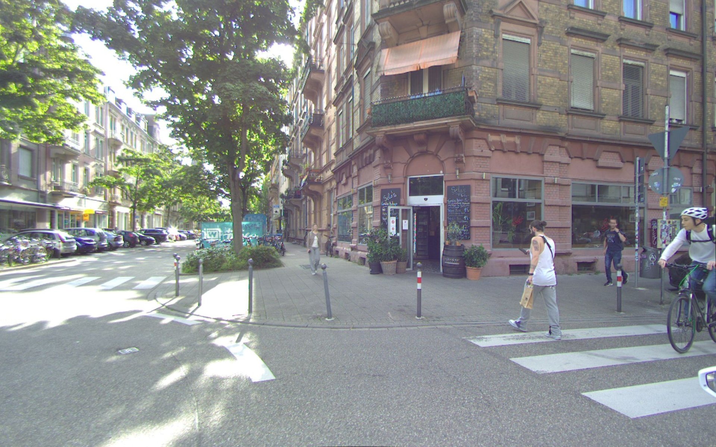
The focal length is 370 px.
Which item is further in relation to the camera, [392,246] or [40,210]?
[40,210]

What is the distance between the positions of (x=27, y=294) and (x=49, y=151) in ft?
91.9

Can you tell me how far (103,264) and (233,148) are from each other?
24.6ft

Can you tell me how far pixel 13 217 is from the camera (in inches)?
1104

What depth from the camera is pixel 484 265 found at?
36.9 ft

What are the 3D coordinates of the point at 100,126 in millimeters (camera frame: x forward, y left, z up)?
(39896, 28263, 10458)

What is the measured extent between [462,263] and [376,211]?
3506mm

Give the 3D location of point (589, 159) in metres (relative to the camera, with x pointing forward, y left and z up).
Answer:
(12.95, -8.08, 2.25)

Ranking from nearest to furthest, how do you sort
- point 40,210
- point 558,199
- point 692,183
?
point 558,199 → point 692,183 → point 40,210

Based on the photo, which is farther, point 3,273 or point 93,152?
point 93,152

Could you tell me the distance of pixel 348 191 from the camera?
16958mm

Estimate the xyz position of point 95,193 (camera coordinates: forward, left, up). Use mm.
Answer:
(38663, 27950, 3341)

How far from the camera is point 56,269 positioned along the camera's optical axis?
44.6 feet

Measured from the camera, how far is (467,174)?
36.8 ft

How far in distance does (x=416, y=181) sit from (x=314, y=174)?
38.0 feet

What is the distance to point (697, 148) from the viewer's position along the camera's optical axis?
14.2 meters

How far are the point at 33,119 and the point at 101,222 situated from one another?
31.5 metres

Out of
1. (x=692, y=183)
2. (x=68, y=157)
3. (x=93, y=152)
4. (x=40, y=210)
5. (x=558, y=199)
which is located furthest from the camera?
(x=93, y=152)

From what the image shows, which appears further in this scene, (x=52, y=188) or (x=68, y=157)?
(x=68, y=157)

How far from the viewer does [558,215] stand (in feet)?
40.7

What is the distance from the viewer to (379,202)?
12.5m

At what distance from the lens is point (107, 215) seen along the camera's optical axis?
42646 mm

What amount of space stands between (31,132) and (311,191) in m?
14.4
